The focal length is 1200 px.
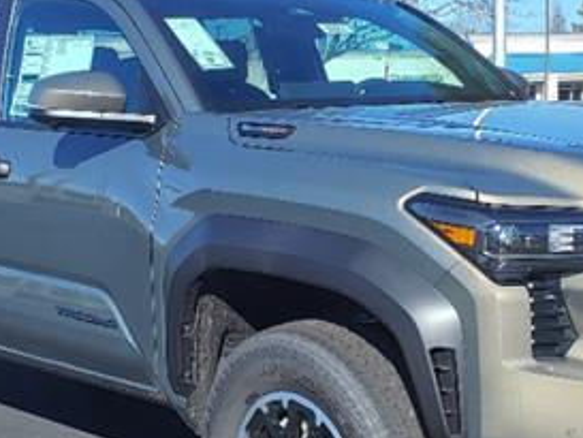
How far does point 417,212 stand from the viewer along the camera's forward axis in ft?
9.99

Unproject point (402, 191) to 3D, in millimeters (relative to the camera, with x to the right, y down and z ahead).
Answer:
(288, -71, 3103)

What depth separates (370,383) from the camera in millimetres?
3168

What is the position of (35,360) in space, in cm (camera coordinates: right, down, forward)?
(-97, 53, 452)

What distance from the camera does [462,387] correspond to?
293cm

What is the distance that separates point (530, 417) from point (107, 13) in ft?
7.35

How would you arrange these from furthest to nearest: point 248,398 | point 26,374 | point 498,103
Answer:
point 26,374, point 498,103, point 248,398

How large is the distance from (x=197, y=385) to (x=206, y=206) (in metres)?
0.62

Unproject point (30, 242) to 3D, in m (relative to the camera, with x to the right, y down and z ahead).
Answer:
(-0.93, 0.09, 4.31)

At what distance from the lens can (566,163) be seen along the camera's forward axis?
298 centimetres

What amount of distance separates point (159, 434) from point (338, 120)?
7.92 feet

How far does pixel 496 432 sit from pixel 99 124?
1826 millimetres

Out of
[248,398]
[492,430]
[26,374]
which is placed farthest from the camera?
[26,374]

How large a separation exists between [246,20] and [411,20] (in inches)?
38.8

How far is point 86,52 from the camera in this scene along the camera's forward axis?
14.4ft

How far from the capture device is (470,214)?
9.64ft

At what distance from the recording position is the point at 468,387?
2.91 meters

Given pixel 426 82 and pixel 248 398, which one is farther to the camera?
pixel 426 82

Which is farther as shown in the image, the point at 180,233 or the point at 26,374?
the point at 26,374

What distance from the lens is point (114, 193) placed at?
3957 mm

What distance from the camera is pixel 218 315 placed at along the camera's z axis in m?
3.83

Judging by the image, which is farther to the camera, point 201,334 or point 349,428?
point 201,334

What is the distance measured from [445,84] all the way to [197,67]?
103cm
